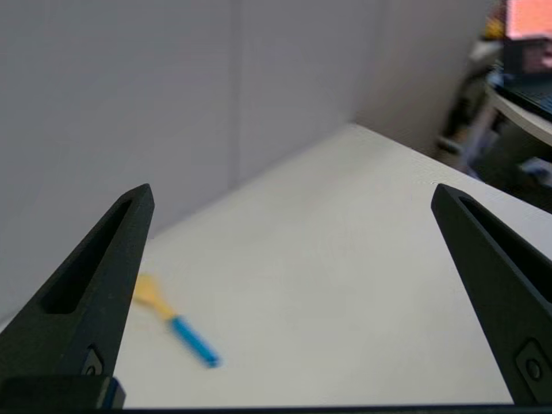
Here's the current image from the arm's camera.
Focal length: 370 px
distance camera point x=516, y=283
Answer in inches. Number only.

3

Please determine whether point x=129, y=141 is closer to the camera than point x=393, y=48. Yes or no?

Yes

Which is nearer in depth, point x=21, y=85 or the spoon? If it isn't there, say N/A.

point x=21, y=85

